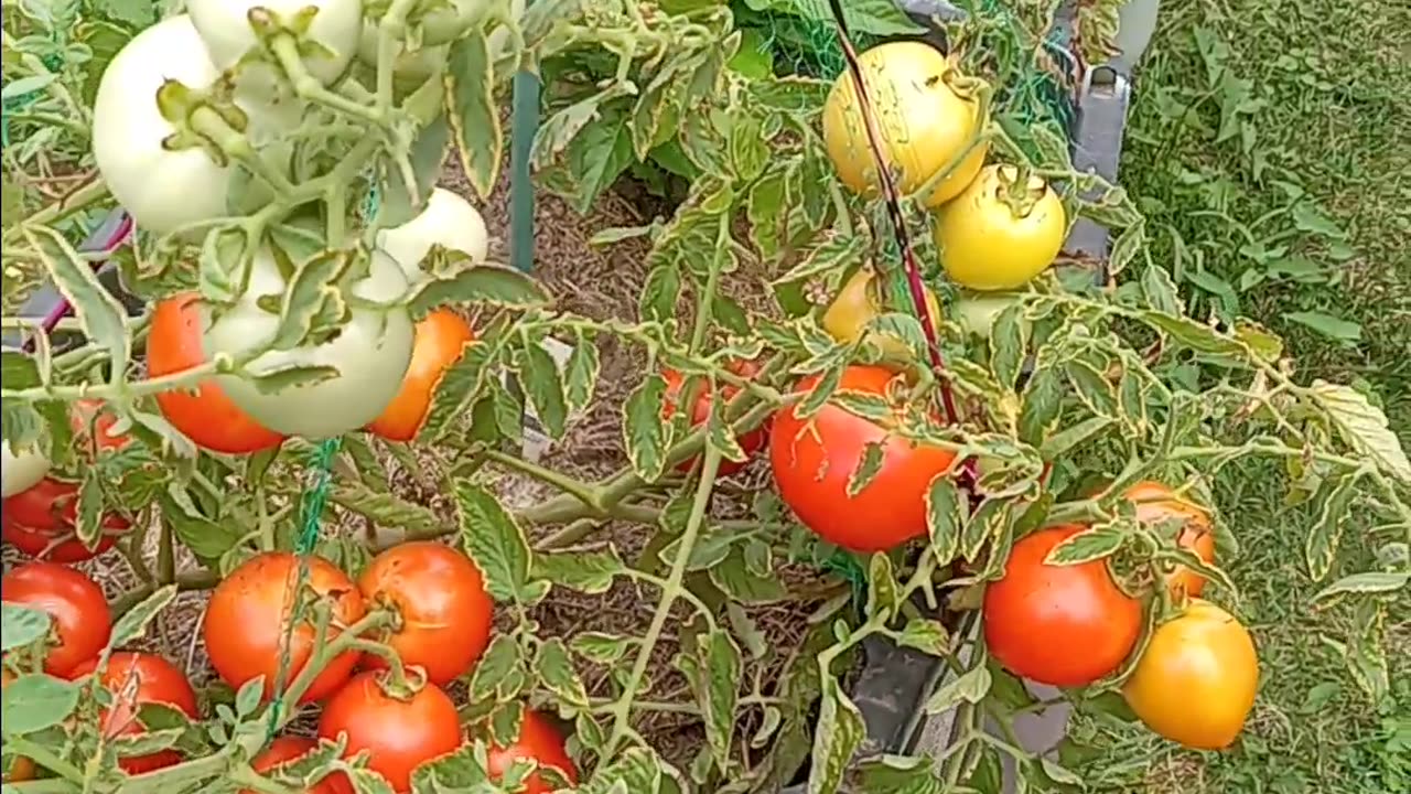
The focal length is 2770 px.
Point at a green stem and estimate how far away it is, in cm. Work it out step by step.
Pixel: (666, 599)
Endpoints: (607, 758), (717, 450)
Apparent size = √((717 − 607)² + (758 − 450)²) = 327 px
True size ≈ 13.5 cm
Depth = focal length × true size / apparent size = 2770 × 13.5 / 327 = 114.4 cm
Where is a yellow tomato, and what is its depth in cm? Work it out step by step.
Pixel: (903, 121)
Endpoints: (841, 75), (973, 175)
Apparent size = √((973 − 841)² + (175 − 75)²) = 166 px
True size ≈ 7.1 cm
Depth = focal length × true size / apparent size = 2770 × 7.1 / 166 = 118.5 cm
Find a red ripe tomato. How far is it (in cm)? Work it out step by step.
Pixel: (840, 457)
Endpoints: (794, 407), (916, 537)
Apparent size = √((916 − 794)² + (537 − 407)²) = 178 px
True size ≈ 7.2 cm
Depth = focal length × true size / apparent size = 2770 × 7.2 / 178 = 112.0 cm
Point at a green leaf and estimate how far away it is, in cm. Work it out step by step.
Pixel: (474, 110)
Endpoints: (467, 35), (485, 199)
Apparent size = √((485 − 467)² + (199 − 35)²) = 165 px
True size ≈ 5.2 cm
Depth = focal length × true size / apparent size = 2770 × 5.2 / 165 = 87.3 cm
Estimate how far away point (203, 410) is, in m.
0.999
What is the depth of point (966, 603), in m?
1.205
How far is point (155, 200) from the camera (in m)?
0.869
